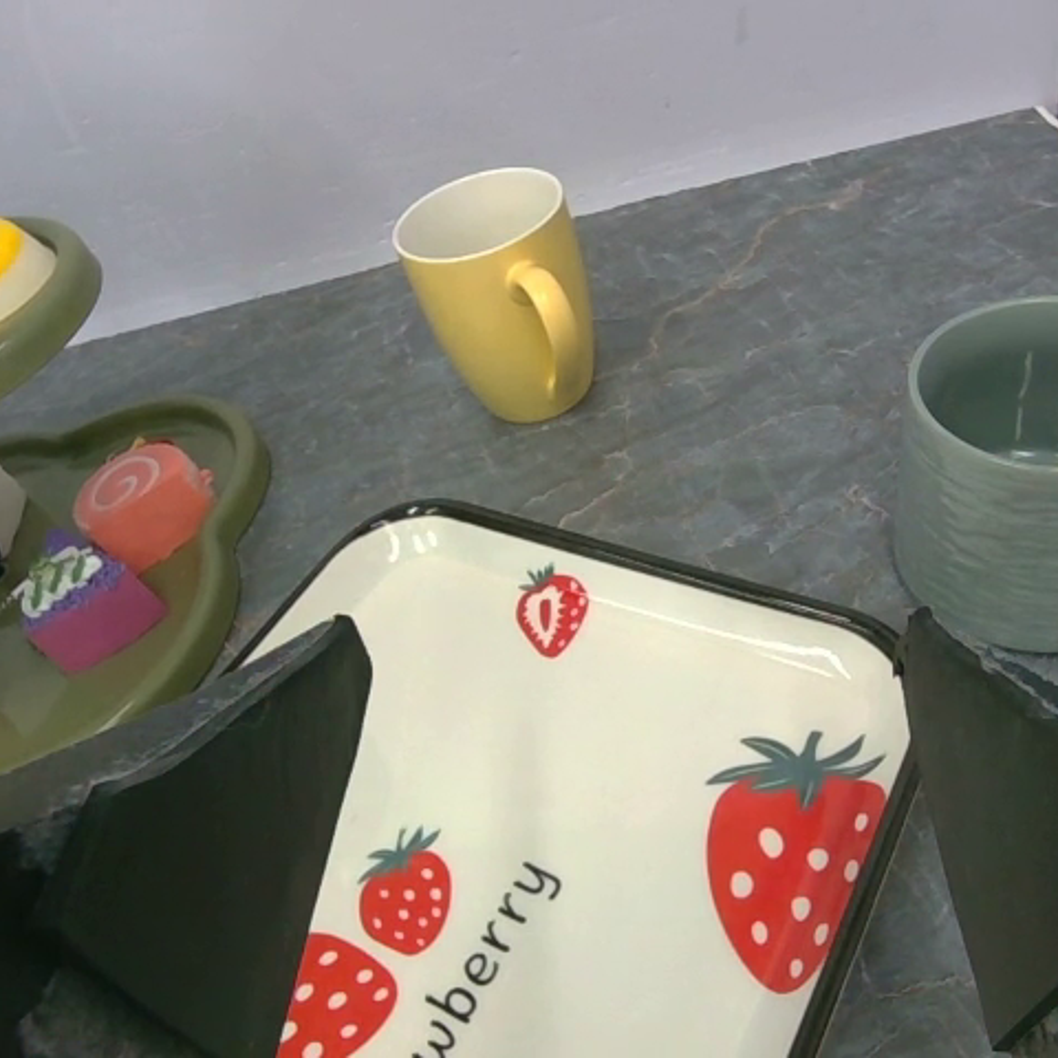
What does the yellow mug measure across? 0.07 m
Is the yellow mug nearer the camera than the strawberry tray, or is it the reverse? the strawberry tray
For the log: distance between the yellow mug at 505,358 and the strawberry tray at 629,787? 0.21 m
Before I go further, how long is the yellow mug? 0.12 m
